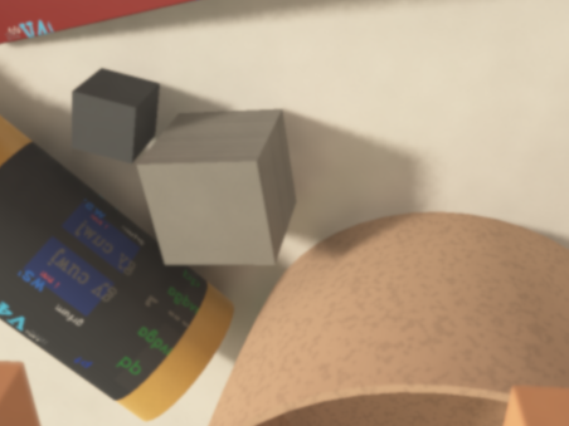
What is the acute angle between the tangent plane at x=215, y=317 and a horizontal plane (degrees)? 88
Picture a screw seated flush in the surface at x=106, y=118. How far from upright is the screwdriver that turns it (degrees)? 0
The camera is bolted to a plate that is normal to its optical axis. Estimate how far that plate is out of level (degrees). 35
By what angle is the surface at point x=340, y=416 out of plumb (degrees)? 90
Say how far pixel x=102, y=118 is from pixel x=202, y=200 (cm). 4.9
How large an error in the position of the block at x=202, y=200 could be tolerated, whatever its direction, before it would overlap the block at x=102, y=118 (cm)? 0.9
